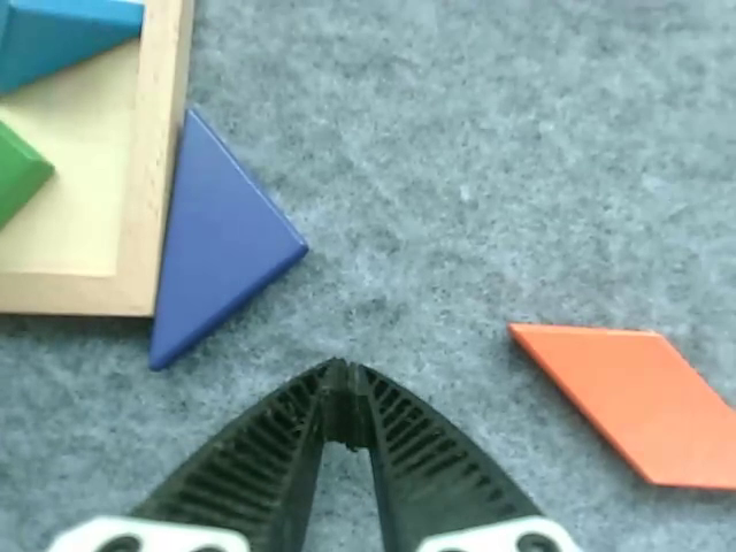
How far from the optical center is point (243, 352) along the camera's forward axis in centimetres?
13.2

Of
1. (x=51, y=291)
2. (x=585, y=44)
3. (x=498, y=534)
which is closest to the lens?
(x=498, y=534)

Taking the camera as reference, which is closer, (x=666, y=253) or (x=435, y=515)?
(x=435, y=515)

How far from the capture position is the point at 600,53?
14.5 centimetres

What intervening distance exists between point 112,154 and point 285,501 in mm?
102

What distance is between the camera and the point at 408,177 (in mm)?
139

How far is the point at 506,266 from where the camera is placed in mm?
136

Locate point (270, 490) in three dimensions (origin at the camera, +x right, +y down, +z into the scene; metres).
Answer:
(-0.018, 0.035, 0.086)

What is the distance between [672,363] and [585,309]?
23 millimetres

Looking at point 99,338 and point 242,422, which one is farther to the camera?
point 99,338

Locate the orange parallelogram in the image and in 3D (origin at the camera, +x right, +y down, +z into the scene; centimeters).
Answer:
[638, 397], at (6.1, 2.9, 12.4)

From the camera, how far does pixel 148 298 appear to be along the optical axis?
0.124m

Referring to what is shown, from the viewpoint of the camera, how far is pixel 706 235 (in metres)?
0.138

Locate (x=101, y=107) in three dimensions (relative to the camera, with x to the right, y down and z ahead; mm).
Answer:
(-74, -45, 138)

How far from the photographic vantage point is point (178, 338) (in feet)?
0.403

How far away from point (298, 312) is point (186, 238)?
3.3 centimetres

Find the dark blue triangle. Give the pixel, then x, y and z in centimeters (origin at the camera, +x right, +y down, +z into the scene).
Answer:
(213,242), at (-4.1, -0.8, 12.6)

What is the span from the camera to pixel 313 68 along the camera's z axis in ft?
0.467

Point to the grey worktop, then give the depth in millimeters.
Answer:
(483, 138), 141 millimeters

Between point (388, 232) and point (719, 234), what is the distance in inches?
3.47
